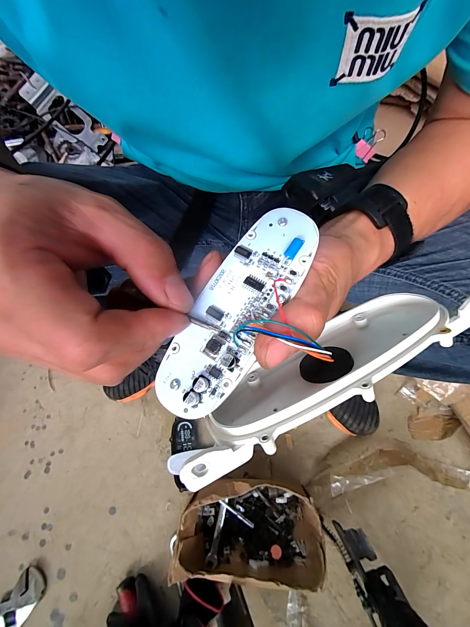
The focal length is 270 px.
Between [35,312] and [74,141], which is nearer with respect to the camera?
[35,312]

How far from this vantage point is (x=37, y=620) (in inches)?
17.73

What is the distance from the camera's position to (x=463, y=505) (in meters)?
0.481

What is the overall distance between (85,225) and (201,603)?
1.886ft

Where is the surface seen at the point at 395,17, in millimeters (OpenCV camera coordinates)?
(89, -163, 148)

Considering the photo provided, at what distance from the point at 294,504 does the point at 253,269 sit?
20.59 inches

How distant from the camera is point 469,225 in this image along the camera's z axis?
0.788ft

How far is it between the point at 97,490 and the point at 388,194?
0.663 metres

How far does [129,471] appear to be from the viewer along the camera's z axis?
0.535 metres

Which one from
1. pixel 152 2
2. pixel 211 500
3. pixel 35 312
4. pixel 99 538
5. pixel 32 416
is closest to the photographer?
pixel 35 312

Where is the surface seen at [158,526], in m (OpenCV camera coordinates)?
(-0.142, 0.394, 0.498)

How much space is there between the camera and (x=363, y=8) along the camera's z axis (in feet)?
0.481

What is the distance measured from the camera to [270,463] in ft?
1.728

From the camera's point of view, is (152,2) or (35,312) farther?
(152,2)

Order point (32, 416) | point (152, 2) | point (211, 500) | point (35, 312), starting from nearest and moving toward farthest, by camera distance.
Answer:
point (35, 312) < point (152, 2) < point (211, 500) < point (32, 416)

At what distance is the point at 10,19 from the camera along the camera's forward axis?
0.522ft

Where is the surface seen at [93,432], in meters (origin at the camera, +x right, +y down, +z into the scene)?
(-0.299, 0.251, 0.567)

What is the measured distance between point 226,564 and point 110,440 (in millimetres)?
314

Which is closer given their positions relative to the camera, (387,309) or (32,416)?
(387,309)

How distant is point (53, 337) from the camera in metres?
0.087

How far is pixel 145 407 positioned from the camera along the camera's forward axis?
585mm

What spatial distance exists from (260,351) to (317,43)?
0.187m

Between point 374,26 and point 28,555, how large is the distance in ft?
2.709
